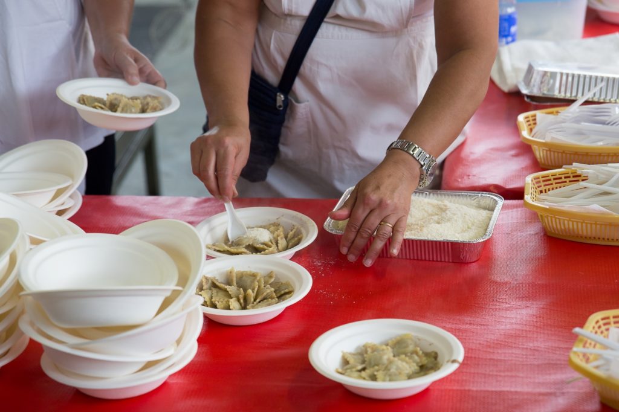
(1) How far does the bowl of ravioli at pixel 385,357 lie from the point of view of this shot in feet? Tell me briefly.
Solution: Looks like 3.6 feet.
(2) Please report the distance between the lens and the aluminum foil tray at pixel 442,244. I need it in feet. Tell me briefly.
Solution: Approximately 4.4 feet.
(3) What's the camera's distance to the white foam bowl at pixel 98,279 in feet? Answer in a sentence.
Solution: The camera is 3.7 feet from the white foam bowl at pixel 98,279.
